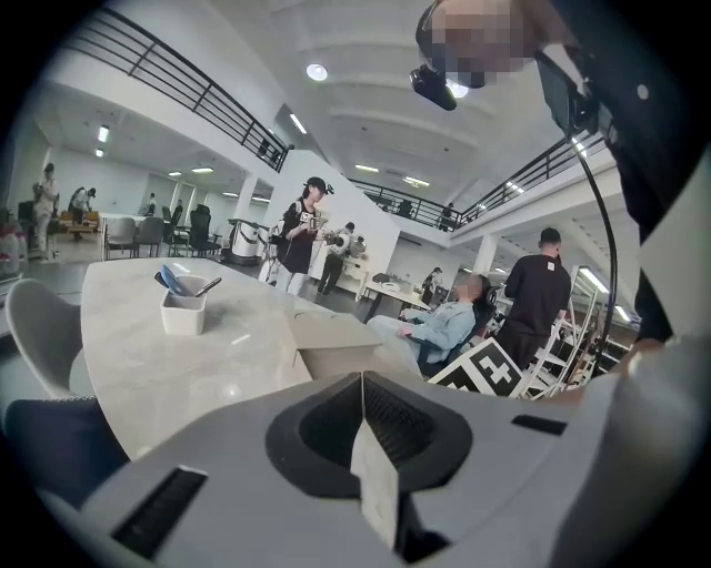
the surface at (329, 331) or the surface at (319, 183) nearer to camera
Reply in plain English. In this photo, of the surface at (329, 331) and the surface at (319, 183), the one closer to the camera is the surface at (329, 331).
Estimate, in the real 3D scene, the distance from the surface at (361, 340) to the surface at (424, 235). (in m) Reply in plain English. The estimated distance from the surface at (424, 235) to the surface at (361, 340) is 5.00 metres.
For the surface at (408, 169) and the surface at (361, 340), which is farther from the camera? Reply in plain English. Depth comparison of the surface at (408, 169) and the surface at (361, 340): the farther is the surface at (408, 169).
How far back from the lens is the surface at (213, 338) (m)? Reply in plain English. Judging by eye, the surface at (213, 338) is 0.28 metres from the camera.
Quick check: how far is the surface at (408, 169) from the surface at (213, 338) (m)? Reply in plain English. Measured point to point, the surface at (408, 169) and the surface at (213, 338) are 7.80 metres apart.
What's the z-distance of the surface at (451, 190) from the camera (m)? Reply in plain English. In camera coordinates, the surface at (451, 190) has a depth of 5.90 metres.
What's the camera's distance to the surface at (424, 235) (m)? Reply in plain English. The camera is separated from the surface at (424, 235) by 4.70 metres.
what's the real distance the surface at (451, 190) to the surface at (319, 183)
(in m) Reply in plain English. The Euclidean distance from the surface at (451, 190) to the surface at (319, 183) measures 6.99 metres.
